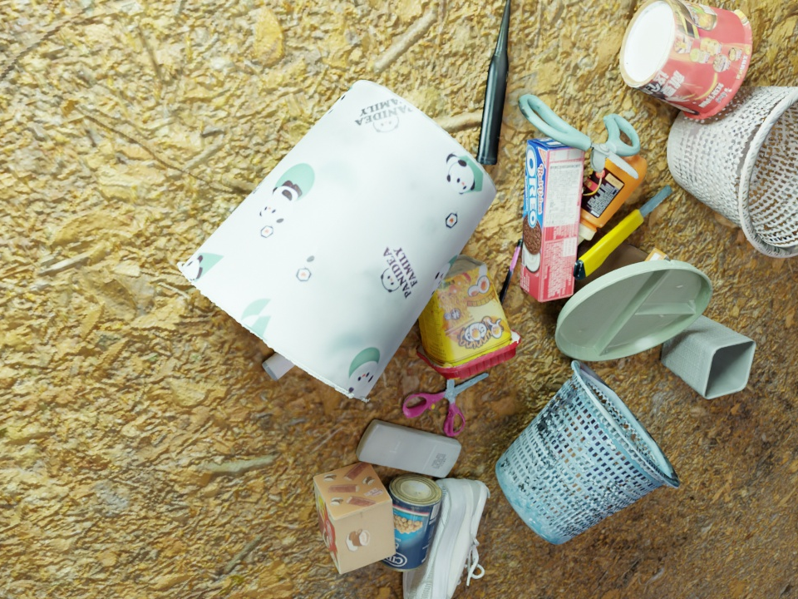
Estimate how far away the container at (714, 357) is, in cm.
119.1
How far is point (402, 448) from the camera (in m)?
1.030
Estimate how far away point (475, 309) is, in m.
0.884
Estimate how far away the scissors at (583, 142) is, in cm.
93.1
